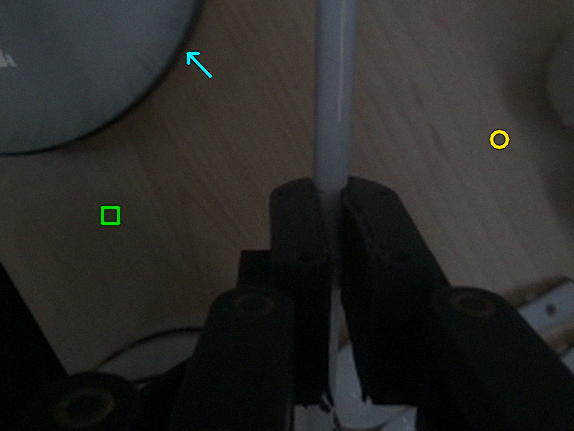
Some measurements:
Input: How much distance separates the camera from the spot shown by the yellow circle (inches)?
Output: 9.7 inches.
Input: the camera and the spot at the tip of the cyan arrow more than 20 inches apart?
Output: nope
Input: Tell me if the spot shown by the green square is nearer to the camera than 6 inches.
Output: nope
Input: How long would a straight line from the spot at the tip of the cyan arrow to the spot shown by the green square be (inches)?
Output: They're about 3.5 inches apart.
